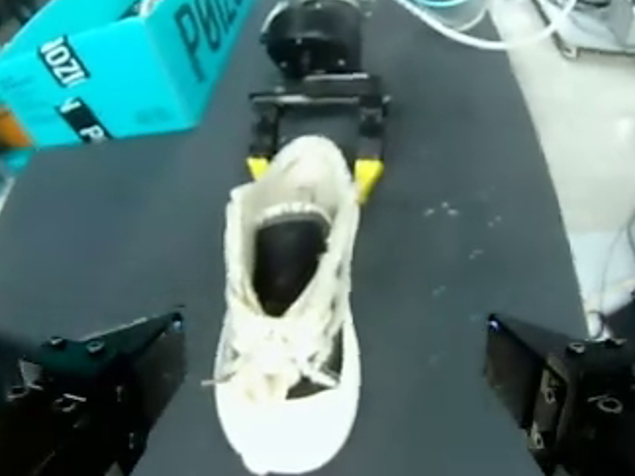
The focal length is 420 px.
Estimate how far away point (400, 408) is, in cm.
25.5
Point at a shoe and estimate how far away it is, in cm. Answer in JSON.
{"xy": [289, 353], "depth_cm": 21.9}
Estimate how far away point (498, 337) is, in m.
0.10
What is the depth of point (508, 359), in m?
0.09
